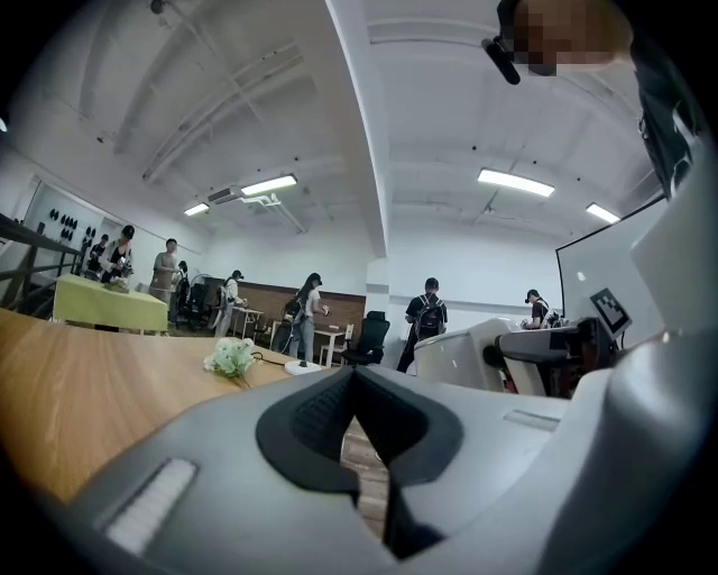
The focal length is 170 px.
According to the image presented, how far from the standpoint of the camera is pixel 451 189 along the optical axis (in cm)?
269.6

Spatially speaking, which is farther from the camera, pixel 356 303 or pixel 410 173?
pixel 356 303

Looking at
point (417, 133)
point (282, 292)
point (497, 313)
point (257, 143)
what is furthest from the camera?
point (282, 292)

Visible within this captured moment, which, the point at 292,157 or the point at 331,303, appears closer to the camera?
the point at 292,157

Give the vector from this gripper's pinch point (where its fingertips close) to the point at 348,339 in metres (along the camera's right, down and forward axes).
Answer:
(-0.157, 0.932, 2.825)

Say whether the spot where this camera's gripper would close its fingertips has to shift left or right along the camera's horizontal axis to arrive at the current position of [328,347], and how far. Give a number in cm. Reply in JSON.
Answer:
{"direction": "left", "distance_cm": 52.7}

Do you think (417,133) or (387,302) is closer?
(417,133)

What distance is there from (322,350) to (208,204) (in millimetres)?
4476

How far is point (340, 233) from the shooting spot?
3.939m

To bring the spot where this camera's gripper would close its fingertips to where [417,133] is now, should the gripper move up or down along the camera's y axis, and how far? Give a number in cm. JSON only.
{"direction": "up", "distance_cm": 224.3}

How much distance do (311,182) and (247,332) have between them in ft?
12.533

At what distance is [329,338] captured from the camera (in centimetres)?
330.1

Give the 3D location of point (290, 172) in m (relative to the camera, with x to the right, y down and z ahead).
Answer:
(-1.325, -2.236, 2.883)

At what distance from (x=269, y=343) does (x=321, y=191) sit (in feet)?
11.926

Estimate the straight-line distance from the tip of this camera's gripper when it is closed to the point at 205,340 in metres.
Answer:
1.107

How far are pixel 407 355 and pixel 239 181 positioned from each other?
496.5 cm

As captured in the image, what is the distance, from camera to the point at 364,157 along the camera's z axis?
1183 millimetres

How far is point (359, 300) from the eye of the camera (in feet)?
11.604

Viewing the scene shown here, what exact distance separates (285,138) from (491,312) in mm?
5039

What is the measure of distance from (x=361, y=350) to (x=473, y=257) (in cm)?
297.8

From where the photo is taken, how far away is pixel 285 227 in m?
4.308

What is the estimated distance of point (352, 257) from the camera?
3755 mm

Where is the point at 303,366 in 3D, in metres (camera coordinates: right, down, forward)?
(-0.241, 0.373, 0.706)

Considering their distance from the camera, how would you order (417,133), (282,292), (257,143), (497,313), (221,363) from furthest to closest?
(282,292), (497,313), (257,143), (417,133), (221,363)

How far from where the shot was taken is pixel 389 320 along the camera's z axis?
3.291 meters

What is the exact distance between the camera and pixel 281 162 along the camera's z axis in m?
2.661

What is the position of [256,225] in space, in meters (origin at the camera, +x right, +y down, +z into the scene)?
(-3.067, -1.821, 4.588)
